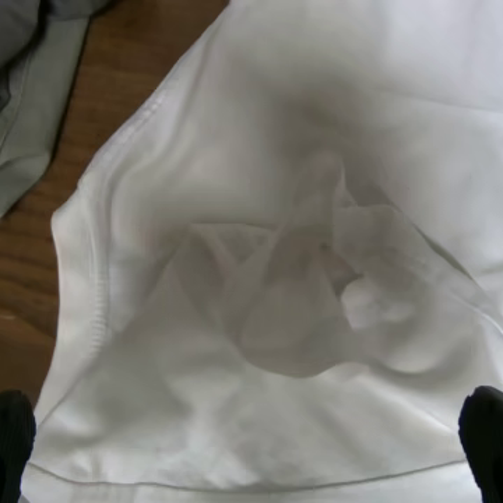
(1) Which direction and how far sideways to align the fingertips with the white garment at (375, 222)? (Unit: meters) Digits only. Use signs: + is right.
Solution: 0.061
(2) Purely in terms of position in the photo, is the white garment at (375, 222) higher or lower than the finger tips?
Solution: higher
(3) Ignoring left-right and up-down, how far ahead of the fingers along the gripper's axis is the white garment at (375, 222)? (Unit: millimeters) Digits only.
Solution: 133
